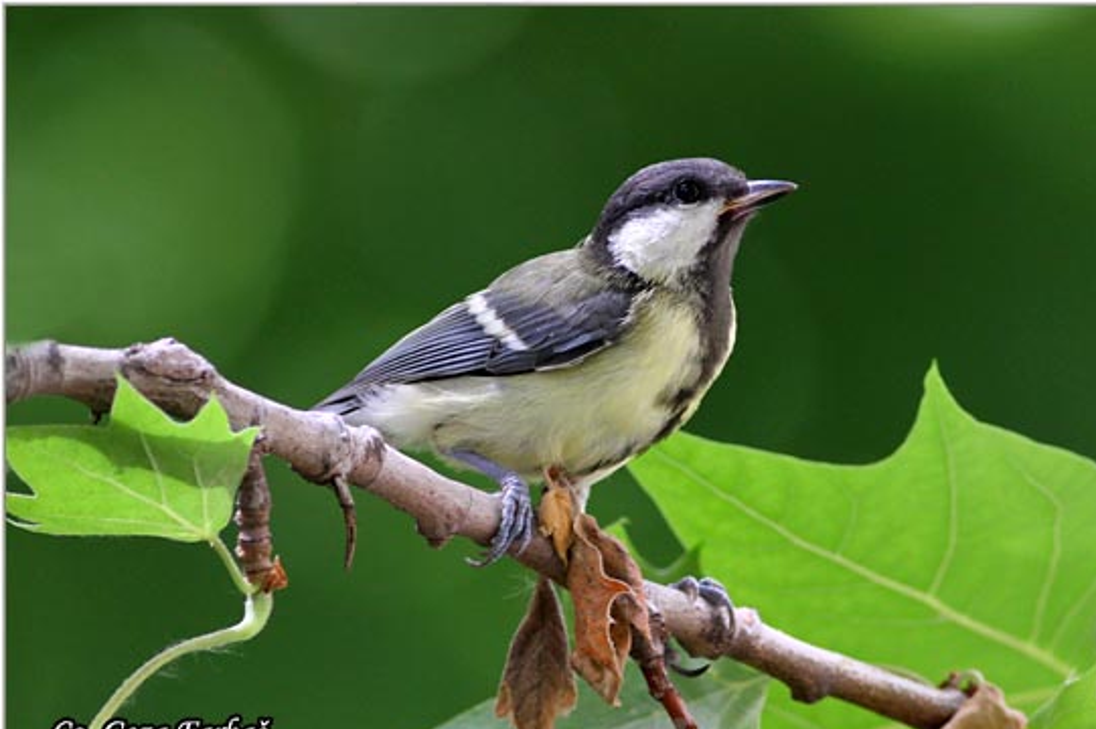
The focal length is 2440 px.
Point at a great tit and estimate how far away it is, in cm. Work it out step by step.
Location: (574, 345)
Opposite edges: (396, 446), (793, 187)
Size in pixels = √((793 − 396)² + (446 − 187)²) = 474 px
Real size ≈ 8.1 cm
Distance from the camera = focal length × real size ÷ size in pixels = 2440 × 8.1 ÷ 474 = 41.7 cm
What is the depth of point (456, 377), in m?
0.418
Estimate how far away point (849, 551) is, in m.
0.389
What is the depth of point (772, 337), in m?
0.526
